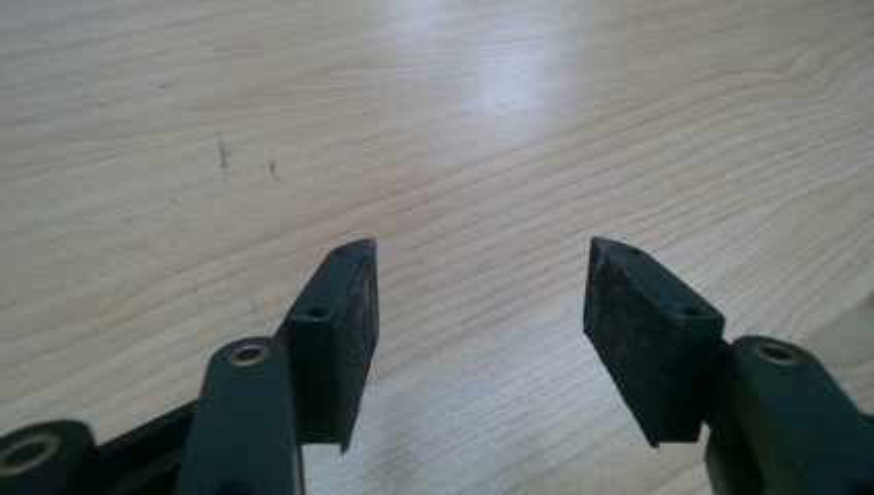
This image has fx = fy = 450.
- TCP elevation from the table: 2.0 inches
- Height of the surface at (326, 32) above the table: 0.0 inches
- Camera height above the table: 5.7 inches
